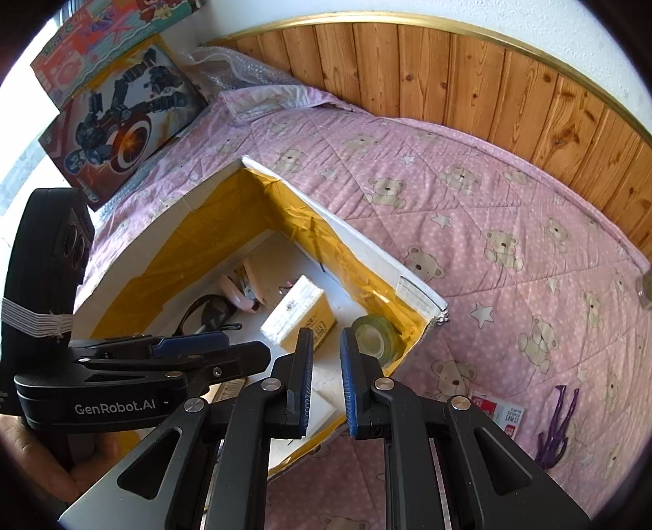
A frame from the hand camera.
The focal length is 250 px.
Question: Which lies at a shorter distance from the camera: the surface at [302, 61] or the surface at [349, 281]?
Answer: surface at [349, 281]

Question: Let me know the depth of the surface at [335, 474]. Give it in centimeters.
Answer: 17.4

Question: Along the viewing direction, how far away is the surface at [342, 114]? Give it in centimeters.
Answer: 45.8

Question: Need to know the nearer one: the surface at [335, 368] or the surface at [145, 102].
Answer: surface at [335, 368]

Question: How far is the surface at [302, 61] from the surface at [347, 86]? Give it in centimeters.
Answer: 12.8

